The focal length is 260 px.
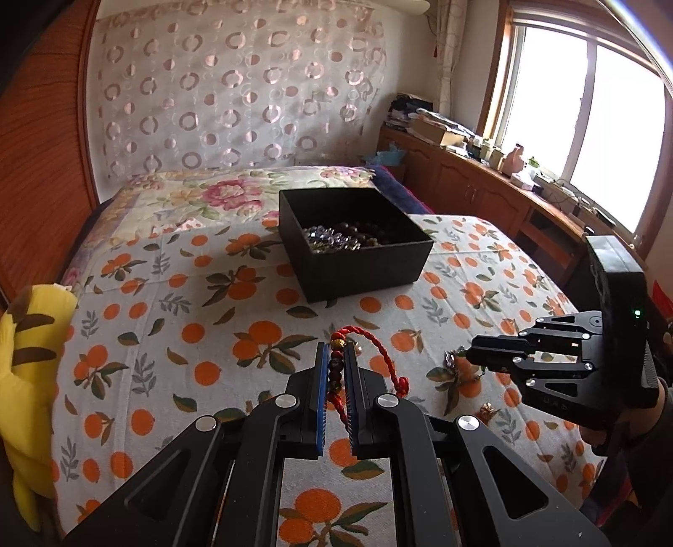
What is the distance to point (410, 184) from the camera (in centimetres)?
183.0

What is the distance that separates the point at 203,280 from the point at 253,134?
1.904 meters

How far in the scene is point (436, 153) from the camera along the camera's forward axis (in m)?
1.521

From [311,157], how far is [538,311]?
2.069 meters

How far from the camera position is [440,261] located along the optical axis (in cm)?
31.8

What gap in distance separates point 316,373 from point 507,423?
18.9 cm

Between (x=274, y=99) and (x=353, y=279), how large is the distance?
1.958m

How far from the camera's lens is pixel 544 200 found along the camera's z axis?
42.55 inches

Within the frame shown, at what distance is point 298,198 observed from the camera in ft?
0.940

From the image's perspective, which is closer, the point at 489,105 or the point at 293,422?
the point at 293,422

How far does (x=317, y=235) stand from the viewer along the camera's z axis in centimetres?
22.1

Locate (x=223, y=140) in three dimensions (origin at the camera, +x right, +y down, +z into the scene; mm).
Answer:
(-846, -1098, 1597)

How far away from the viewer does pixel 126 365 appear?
5.99 inches

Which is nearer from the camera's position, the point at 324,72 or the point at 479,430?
the point at 479,430

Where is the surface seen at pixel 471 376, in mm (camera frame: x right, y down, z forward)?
(119, 80, 197)

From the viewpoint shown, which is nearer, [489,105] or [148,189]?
[148,189]

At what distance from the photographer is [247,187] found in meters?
1.036

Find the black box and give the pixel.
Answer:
(358, 248)
